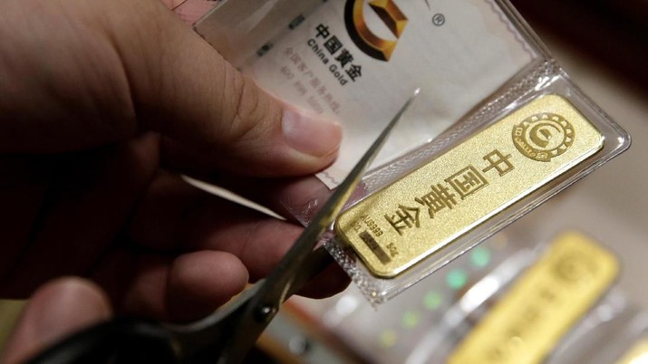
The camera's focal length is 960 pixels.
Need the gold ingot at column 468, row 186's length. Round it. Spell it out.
five centimetres
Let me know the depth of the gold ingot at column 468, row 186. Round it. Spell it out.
twenty centimetres
